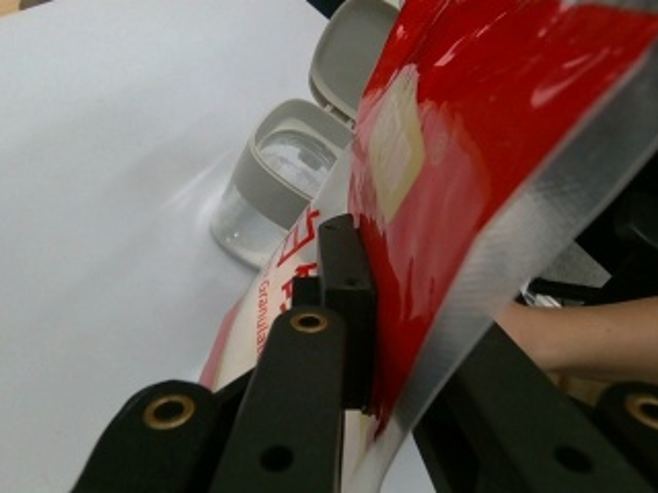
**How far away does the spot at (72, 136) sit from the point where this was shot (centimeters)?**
32.1 cm

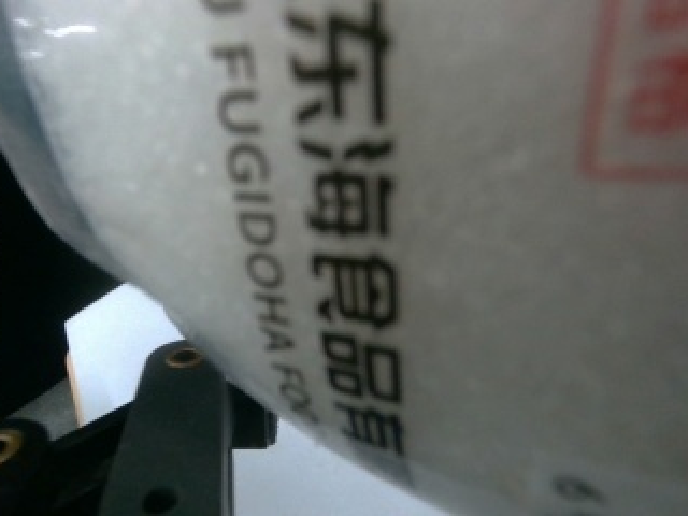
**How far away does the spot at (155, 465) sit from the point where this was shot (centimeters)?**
6.1 cm

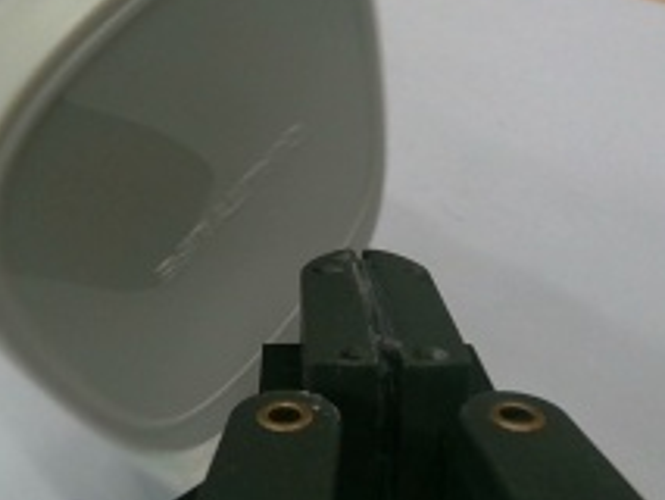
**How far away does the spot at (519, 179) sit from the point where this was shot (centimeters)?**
27.5 cm

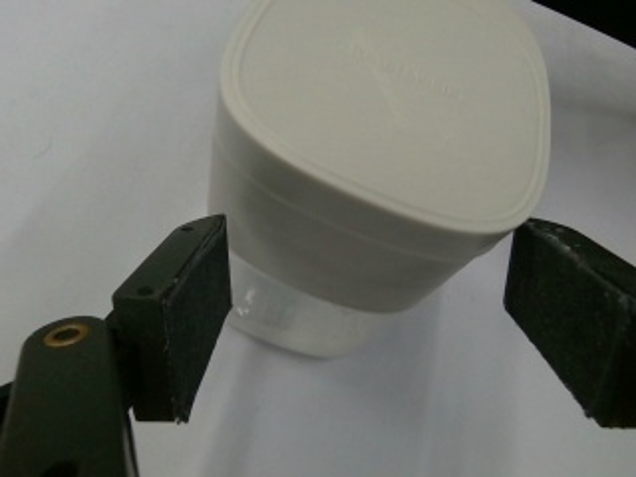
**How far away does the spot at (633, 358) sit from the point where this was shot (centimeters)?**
6.8 cm

